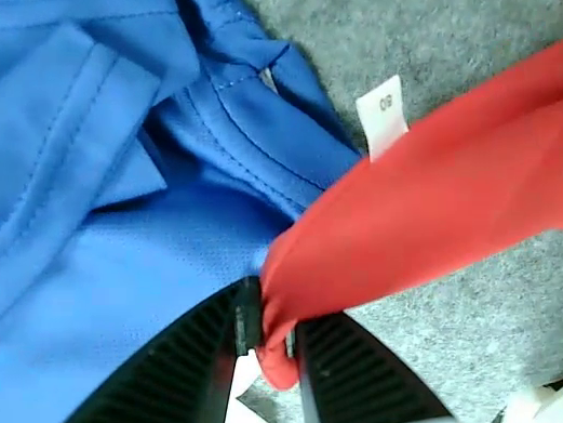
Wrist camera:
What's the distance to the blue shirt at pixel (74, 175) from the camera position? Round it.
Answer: Approx. 13cm.
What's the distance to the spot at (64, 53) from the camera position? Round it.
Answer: Approx. 13cm.
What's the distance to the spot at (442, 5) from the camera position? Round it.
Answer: Approx. 16cm.
